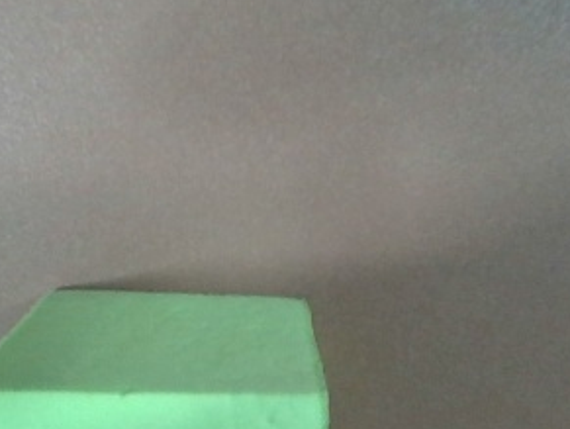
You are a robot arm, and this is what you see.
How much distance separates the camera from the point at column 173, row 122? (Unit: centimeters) About 16.7 cm.
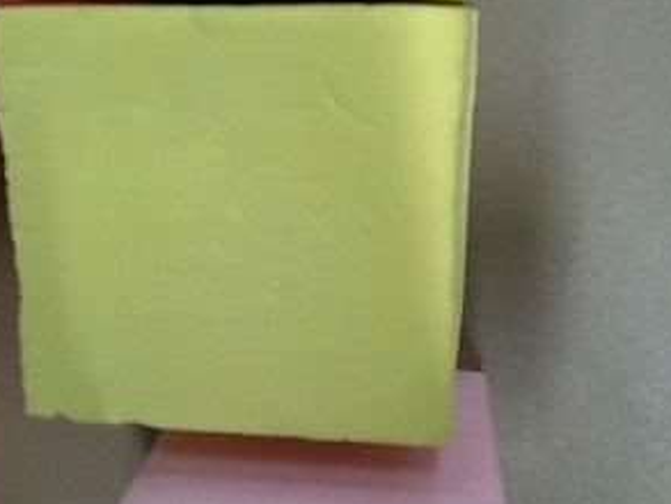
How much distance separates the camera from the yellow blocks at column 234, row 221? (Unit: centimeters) About 12.0 cm.
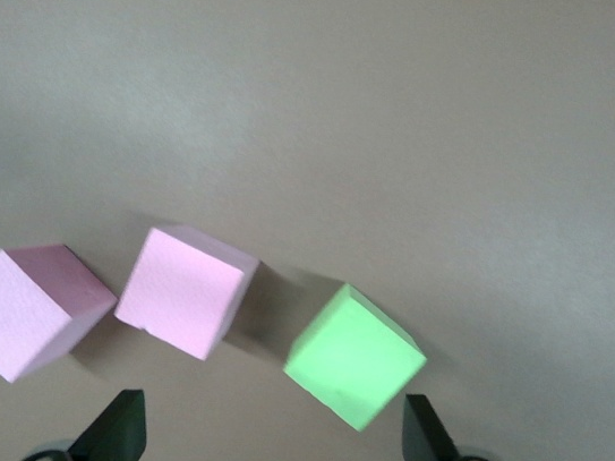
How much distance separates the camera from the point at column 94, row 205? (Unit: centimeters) About 32.2 cm.
